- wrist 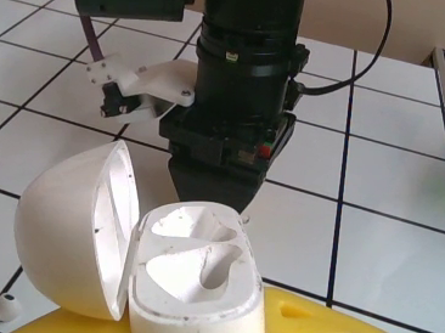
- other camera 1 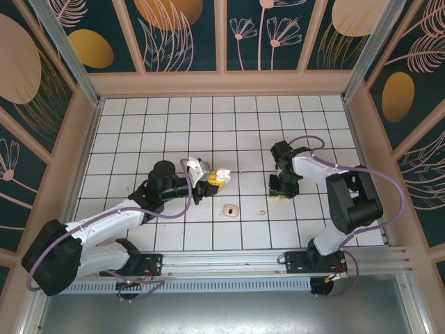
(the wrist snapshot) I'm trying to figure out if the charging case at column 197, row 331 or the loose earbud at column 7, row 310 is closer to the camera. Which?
the charging case
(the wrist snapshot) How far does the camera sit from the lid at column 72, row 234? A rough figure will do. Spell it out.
six centimetres
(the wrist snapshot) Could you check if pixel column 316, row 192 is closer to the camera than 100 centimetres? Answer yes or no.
yes
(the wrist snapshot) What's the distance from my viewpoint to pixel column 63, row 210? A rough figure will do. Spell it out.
seven centimetres
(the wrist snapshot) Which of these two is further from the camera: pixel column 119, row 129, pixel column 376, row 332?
pixel column 119, row 129
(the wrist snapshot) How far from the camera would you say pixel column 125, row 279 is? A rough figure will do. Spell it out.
seven centimetres
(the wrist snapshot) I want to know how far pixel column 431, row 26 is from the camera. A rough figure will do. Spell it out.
sixty-five centimetres
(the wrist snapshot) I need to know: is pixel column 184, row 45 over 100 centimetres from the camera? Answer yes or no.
no
